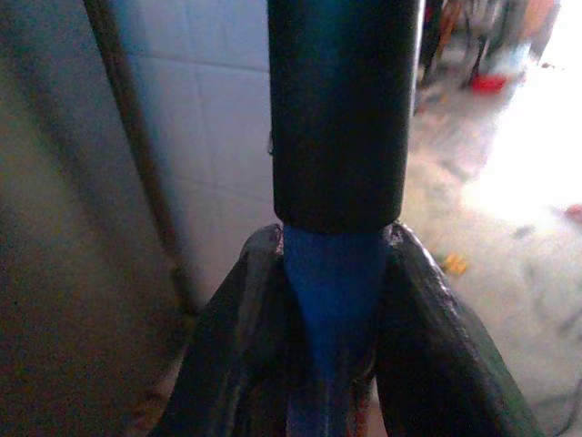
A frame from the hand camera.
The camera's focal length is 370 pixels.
Query: How far away does the spot at pixel column 90, row 33 sit from the point where this was shot (inches)?
Result: 20.6
Query: how far away is the spot at pixel column 118, row 159 from the camera in this shot
(Unit: inches)
Result: 24.2
Query: What's the camera depth reading for the spot at pixel column 167, row 73 (inches)?
Result: 24.5
